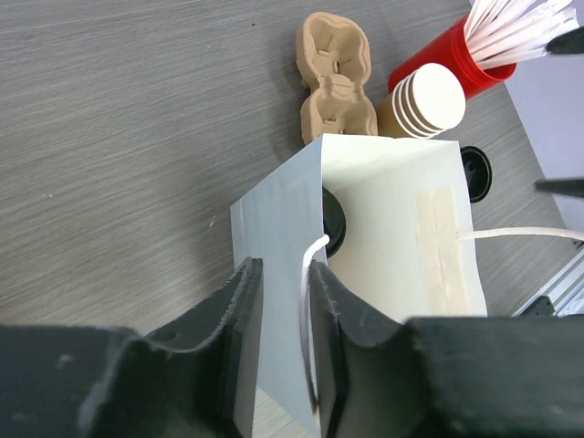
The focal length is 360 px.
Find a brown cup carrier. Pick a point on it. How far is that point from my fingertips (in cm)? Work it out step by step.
Where the fingertips would meet: at (284, 264), depth ≈ 14.9 cm
Brown cup carrier: at (333, 58), depth ≈ 53.5 cm
Ahead = object depth - fingertip depth = 53.5 - 14.9 = 38.6 cm
Right of the fingertips ≈ 6.4 cm
Down from the fingertips ≈ -26.1 cm
Straight-line distance = √(ahead² + right² + down²) = √(38.6² + 6.4² + (-26.1)²) = 47.0 cm
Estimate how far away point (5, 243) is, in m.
0.364
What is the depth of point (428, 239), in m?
0.287
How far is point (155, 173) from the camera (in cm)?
43.3
